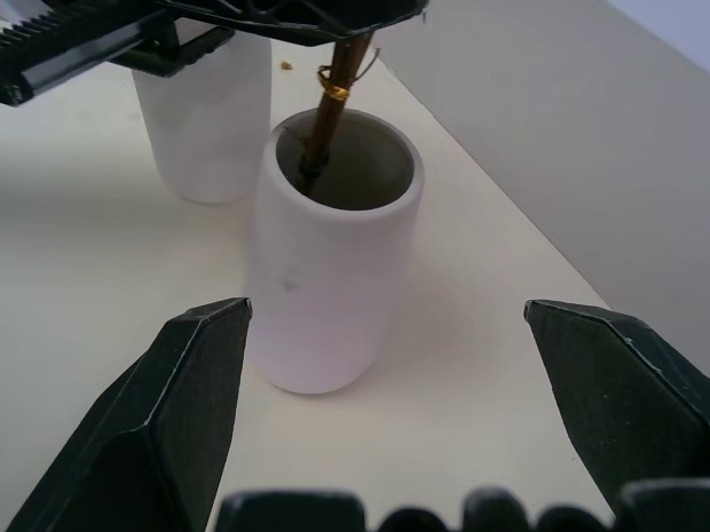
From the camera, how far is point (307, 299)? Report lengths in centimeters. Just the number. 17.6
is point (220, 136) further away than 20 centimeters from cam
(yes/no) Yes
Checking: how far is point (238, 315) from point (220, 136)? Report lengths in centimeters. Just the number. 18.9
Check: point (417, 101) nearer than 30 centimeters to camera? (yes/no) No
Is distance camera to point (329, 310) smaller than 38 centimeters? (yes/no) Yes
